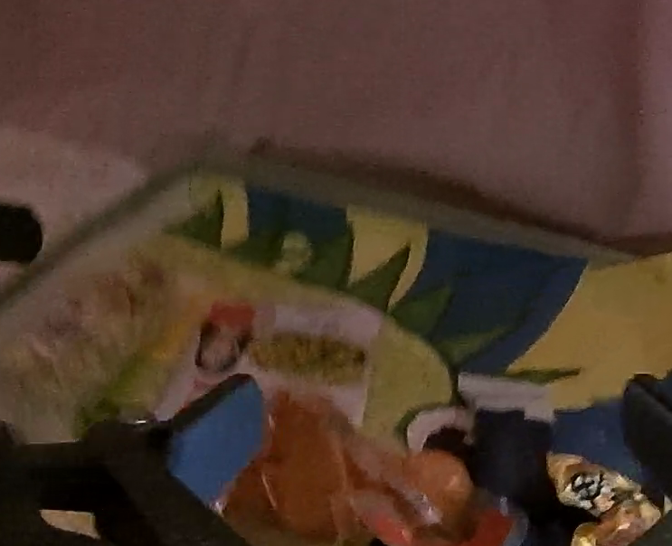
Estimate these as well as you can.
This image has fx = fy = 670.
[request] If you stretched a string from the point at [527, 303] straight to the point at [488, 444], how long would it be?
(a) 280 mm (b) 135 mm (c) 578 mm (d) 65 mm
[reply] (b)
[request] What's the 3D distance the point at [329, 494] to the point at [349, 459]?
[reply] 16 mm
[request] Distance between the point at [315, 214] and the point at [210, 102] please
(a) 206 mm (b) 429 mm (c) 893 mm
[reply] (a)
